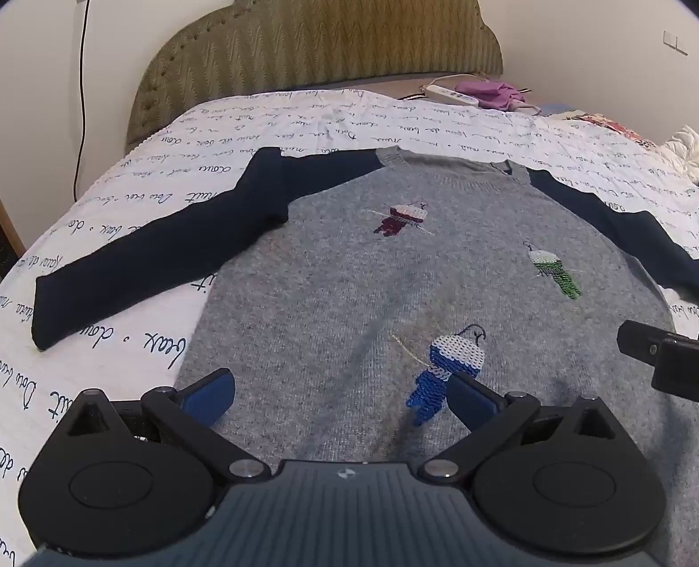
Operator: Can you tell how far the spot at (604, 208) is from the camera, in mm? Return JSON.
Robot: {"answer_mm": 332}
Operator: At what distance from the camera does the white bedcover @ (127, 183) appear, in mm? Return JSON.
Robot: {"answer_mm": 377}
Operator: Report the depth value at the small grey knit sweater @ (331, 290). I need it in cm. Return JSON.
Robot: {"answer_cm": 23.0}
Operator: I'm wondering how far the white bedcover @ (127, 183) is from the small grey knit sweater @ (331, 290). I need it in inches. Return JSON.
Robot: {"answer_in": 14.4}
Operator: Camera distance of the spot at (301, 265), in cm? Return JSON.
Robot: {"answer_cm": 24.9}
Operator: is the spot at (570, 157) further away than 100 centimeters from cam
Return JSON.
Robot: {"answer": false}
